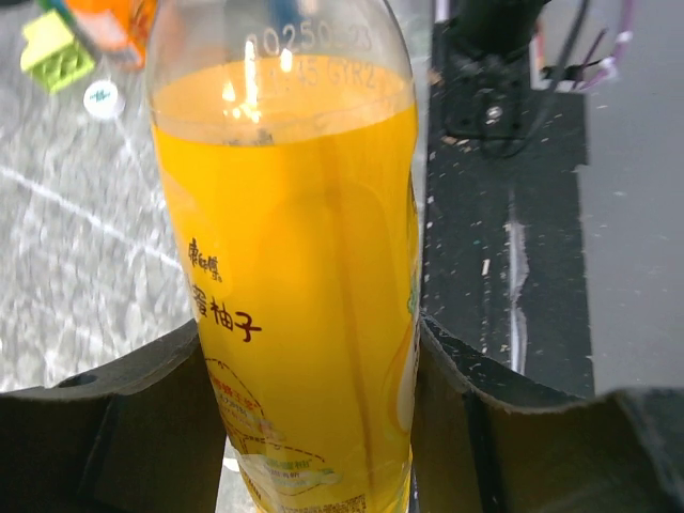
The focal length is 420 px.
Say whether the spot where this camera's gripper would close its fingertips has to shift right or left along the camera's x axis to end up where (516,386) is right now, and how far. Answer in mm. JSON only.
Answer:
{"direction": "right", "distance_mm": 38}

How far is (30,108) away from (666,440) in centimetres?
46.5

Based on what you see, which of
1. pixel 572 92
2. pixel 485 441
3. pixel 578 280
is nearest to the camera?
pixel 485 441

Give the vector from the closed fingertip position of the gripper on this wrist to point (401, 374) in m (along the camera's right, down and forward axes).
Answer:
(0.019, 0.007, -0.060)

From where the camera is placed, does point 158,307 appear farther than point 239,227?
Yes

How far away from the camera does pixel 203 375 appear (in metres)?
0.10

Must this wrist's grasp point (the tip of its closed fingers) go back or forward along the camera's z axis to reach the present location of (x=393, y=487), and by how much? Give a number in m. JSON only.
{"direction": "back", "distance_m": 0.030}

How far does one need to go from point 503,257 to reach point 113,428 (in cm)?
28.9

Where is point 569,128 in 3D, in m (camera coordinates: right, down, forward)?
(0.183, -0.105, 0.332)

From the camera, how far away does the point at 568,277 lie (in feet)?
0.98

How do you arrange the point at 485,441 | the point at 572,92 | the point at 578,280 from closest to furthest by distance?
the point at 485,441 < the point at 578,280 < the point at 572,92

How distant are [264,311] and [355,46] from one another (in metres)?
0.04

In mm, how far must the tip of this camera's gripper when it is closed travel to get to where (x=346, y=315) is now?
78

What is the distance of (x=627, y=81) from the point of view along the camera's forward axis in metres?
0.34

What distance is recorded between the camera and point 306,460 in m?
0.09

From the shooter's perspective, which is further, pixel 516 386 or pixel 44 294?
pixel 44 294

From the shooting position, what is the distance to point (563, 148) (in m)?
0.33

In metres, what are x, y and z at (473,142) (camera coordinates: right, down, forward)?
(0.106, -0.093, 0.332)

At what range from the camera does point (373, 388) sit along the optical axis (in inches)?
3.34

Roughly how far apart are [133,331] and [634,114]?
16.72 inches

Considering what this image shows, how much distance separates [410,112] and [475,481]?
0.06 m

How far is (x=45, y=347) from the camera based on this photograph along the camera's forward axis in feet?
0.99

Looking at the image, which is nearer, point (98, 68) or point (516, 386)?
point (516, 386)

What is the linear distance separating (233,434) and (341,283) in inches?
2.04

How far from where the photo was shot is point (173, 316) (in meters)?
0.30

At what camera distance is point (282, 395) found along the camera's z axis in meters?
0.08

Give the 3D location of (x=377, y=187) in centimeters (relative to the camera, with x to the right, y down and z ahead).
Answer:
(0.6, -1.1, 6.3)
